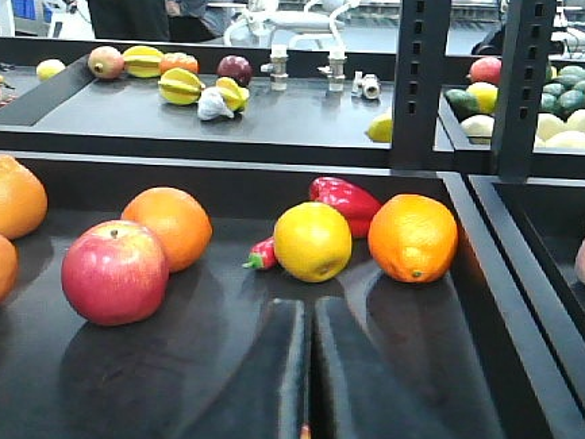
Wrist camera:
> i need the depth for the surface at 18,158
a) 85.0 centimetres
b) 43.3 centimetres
a)
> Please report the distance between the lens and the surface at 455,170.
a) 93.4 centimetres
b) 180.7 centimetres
a)
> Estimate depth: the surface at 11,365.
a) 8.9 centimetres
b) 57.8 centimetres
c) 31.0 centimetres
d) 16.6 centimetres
b)
